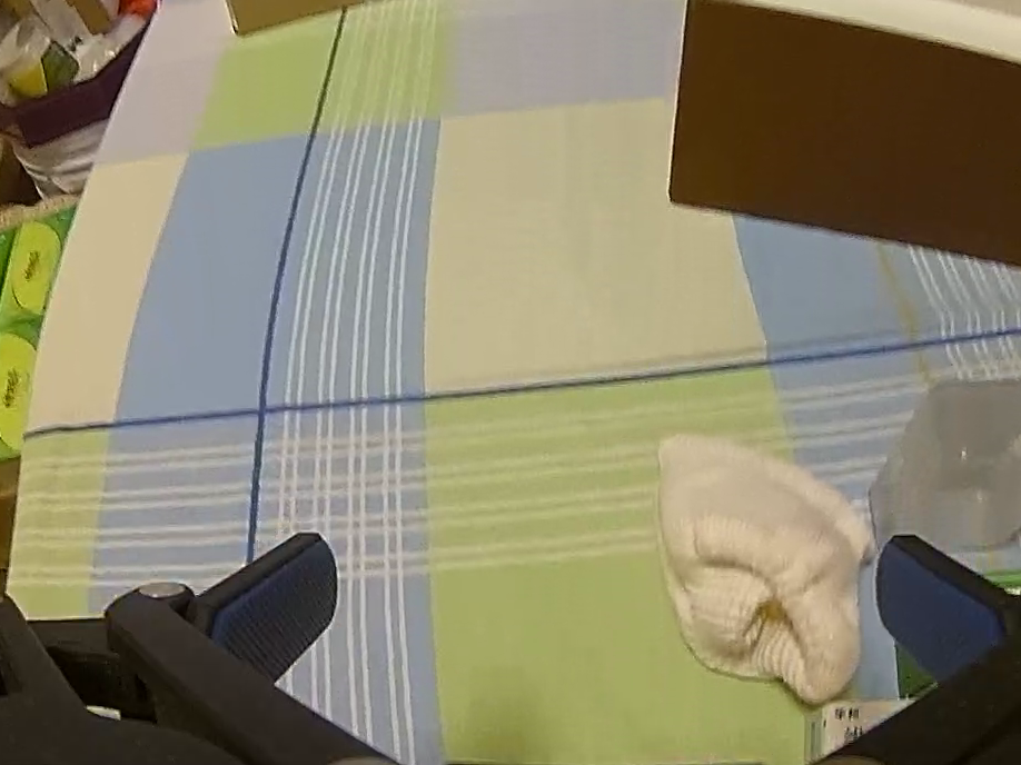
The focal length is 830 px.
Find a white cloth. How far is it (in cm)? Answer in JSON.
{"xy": [763, 548], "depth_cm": 24.8}
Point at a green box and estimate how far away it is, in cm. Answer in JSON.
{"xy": [40, 242], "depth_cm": 62.6}
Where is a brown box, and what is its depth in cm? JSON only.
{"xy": [954, 51], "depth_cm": 29.6}
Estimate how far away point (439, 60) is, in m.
0.471
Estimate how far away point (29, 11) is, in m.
0.780
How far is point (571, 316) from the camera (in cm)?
37.1
